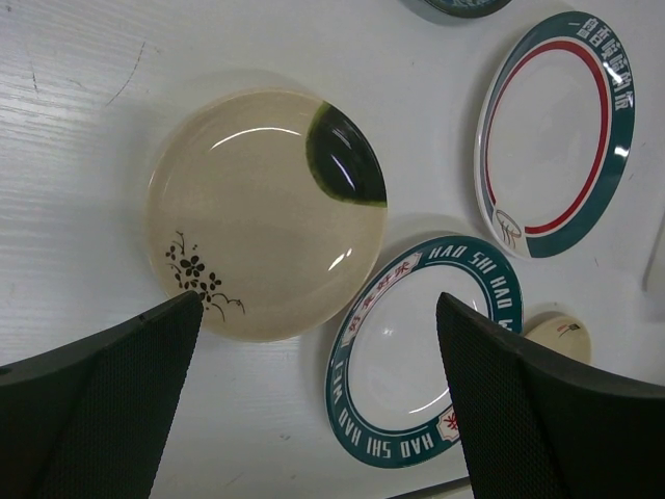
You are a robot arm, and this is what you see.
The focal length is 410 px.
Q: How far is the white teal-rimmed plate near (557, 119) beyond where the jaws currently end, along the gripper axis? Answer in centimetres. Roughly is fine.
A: 23
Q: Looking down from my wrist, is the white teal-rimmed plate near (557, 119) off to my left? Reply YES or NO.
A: NO.
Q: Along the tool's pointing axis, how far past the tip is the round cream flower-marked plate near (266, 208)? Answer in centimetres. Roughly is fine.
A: 10
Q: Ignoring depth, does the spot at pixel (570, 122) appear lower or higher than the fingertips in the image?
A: Higher.
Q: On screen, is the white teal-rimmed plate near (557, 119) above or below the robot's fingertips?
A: Above.
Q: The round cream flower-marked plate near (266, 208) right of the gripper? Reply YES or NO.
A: NO.
